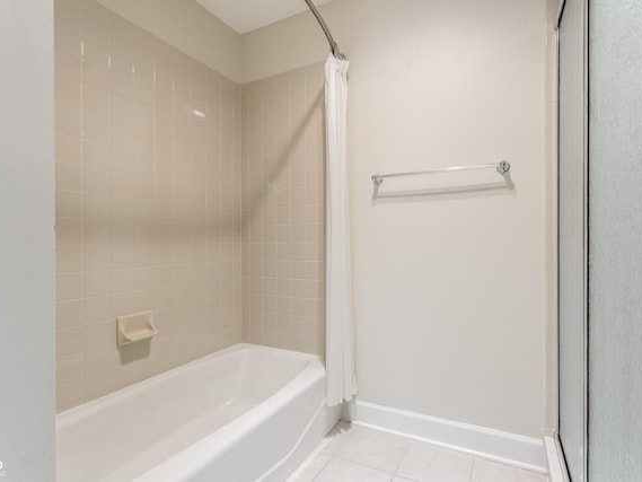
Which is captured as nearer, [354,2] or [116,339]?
[116,339]

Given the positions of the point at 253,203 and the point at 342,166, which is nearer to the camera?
the point at 342,166

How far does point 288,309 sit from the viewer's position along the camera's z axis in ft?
6.47

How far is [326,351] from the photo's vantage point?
1656mm

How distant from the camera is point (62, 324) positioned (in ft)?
4.17

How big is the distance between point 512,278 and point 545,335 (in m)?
0.28

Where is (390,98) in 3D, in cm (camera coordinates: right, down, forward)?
(37, -75, 165)

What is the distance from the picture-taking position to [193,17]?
5.93 feet

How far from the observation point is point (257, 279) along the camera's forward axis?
2081 mm

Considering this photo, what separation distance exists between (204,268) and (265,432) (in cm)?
100

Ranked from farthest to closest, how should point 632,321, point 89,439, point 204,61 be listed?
point 204,61, point 89,439, point 632,321

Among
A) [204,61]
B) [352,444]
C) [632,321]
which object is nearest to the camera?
[632,321]

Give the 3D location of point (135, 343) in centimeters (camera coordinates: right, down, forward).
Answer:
(-88, 49, 153)

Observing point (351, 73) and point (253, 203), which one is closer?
point (351, 73)

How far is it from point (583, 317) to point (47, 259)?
3.99 ft

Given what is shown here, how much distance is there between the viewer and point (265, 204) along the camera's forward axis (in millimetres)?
2039

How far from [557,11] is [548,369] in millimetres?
1517

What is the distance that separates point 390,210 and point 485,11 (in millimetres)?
1011

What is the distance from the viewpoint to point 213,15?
1929 millimetres

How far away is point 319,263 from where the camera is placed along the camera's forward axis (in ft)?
6.12

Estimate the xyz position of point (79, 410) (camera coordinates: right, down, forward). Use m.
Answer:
(-0.96, 0.68, 1.29)

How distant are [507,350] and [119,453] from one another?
1.74 metres

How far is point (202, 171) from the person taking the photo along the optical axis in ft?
6.15
